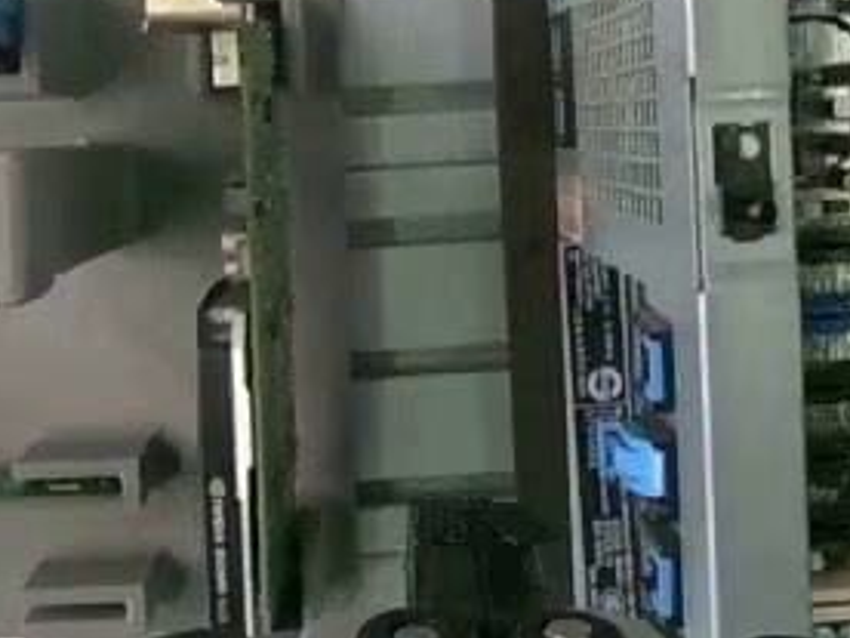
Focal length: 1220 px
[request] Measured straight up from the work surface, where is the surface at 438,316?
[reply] Its height is 0.0 cm.
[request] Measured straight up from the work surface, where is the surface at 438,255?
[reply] It's 0.0 cm up.
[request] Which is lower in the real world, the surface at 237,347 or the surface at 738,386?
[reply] It's the surface at 237,347.
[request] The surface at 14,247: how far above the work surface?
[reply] It's 14.6 cm up.
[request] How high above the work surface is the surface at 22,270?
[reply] It's 14.5 cm up.
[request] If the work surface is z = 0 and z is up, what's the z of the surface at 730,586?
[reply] It's 16.9 cm up.
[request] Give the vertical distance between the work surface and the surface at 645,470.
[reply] It's 13.9 cm up.
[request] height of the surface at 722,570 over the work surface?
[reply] Its height is 16.9 cm.
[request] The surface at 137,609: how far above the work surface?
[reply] It's 3.1 cm up.
